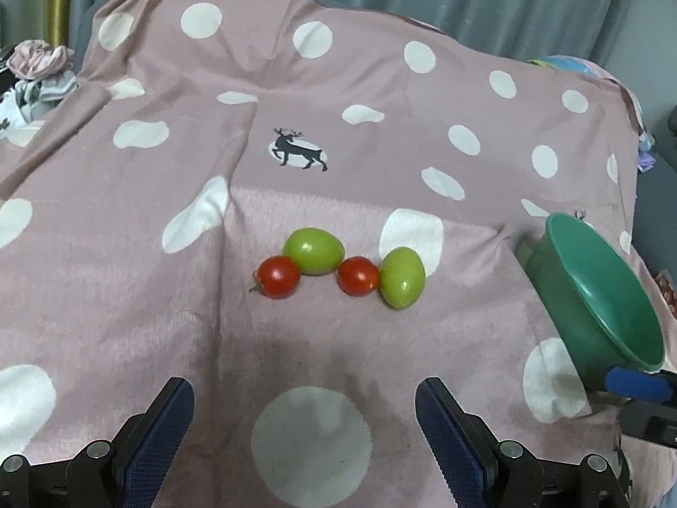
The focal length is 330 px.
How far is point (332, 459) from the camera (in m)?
0.16
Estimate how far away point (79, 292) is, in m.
0.19
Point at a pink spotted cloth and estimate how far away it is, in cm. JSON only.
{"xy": [79, 266], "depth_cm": 19.8}
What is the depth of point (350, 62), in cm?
46.4
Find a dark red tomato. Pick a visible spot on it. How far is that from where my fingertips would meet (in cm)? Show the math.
Where the fingertips would meet: pixel (306, 377), depth ≈ 13.1 cm
Dark red tomato: pixel (358, 276), depth ≈ 23.1 cm
Forward = object depth - fingertip depth = 23.1 - 13.1 = 10.0 cm
Right of the fingertips ≈ 3.6 cm
Down from the fingertips ≈ -4.5 cm
Straight-line distance = sqrt(forward^2 + right^2 + down^2) = sqrt(10.0^2 + 3.6^2 + (-4.5)^2) = 11.5 cm
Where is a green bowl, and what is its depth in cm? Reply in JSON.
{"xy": [577, 293], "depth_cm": 20.1}
